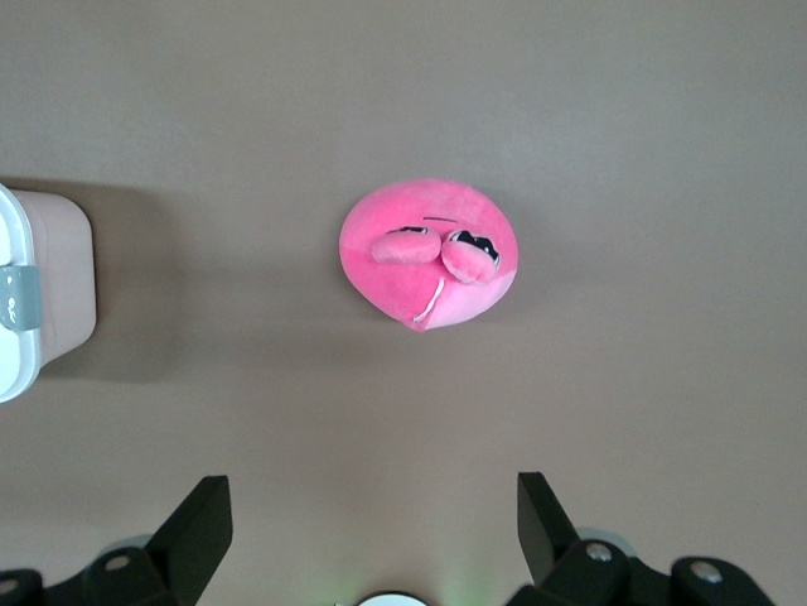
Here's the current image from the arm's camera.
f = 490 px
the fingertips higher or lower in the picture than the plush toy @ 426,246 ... Lower.
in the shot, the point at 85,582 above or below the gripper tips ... Below.
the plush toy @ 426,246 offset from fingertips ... 31 millimeters right, 79 millimeters up and 267 millimeters forward.
